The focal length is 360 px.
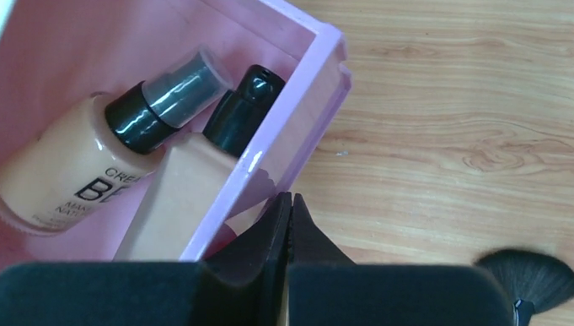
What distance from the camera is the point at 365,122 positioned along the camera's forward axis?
30.2cm

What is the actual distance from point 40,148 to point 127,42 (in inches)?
2.46

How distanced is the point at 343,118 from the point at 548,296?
21.5 cm

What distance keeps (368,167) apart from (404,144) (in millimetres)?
35

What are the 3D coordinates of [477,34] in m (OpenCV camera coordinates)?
(0.152, -0.103, 0.278)

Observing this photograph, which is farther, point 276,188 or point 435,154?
point 435,154

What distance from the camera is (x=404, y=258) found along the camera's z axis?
303mm

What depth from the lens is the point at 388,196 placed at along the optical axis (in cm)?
30.2

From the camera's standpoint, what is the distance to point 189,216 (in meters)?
0.127

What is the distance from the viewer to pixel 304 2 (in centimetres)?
30.5

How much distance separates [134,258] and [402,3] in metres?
0.271

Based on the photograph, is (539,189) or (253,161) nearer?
(253,161)

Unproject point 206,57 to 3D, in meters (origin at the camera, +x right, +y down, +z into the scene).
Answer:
(-0.028, -0.037, 0.126)

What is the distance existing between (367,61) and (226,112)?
0.683 ft

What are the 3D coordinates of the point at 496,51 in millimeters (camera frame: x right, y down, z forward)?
(166, -88, 276)

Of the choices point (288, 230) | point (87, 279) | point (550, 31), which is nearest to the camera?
point (87, 279)

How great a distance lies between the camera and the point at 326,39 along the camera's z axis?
0.335 ft

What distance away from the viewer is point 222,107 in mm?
123

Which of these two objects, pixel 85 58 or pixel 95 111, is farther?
pixel 85 58

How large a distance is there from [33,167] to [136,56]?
66mm

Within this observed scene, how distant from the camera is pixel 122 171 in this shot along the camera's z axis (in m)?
0.132

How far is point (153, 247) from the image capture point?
0.429ft

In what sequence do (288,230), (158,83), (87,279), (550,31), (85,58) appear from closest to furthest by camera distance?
1. (87,279)
2. (288,230)
3. (158,83)
4. (85,58)
5. (550,31)
